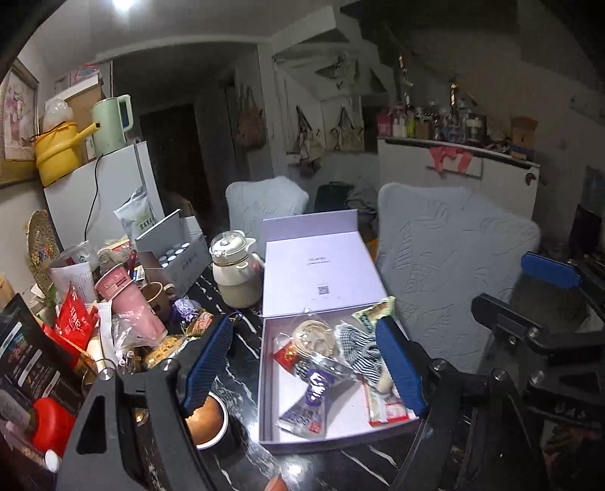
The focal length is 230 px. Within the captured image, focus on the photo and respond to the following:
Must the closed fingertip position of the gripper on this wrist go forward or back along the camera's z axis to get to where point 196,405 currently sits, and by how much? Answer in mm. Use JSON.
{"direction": "back", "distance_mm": 65}

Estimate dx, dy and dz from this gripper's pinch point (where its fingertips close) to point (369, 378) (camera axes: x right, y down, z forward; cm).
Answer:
(9.4, 13.6, 15.0)

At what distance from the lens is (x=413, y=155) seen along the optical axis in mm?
1317

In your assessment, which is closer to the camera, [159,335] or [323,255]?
[159,335]

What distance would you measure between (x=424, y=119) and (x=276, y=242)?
149.1cm

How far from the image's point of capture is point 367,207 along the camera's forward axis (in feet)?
6.443

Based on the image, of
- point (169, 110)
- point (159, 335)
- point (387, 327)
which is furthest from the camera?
point (169, 110)

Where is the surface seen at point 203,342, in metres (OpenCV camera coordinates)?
(-0.042, 0.037, 0.088)

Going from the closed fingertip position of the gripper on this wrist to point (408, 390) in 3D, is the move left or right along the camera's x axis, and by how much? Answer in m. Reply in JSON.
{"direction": "right", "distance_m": 0.041}

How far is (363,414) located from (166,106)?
4038 mm

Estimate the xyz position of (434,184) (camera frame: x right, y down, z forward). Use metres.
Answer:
(0.863, -0.461, 1.284)

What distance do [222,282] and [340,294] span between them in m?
0.234

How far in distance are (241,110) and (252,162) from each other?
581mm

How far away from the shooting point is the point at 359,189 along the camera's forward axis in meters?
2.047

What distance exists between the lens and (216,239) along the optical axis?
0.449 m

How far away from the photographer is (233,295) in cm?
46.7

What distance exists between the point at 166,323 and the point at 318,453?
0.428 metres

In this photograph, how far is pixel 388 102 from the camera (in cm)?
148.1

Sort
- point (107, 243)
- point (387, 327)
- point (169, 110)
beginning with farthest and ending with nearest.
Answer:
point (169, 110), point (107, 243), point (387, 327)

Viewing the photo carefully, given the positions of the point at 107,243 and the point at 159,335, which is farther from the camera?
the point at 107,243

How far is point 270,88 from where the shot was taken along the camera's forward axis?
1.554 m

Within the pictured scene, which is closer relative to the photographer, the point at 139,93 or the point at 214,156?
the point at 139,93

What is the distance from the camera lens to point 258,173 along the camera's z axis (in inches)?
86.99

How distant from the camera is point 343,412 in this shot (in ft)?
0.892

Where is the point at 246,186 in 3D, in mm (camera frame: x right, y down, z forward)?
(-200, -250, 795)

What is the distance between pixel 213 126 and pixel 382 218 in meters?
3.251

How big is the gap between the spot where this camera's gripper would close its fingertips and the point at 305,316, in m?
0.267
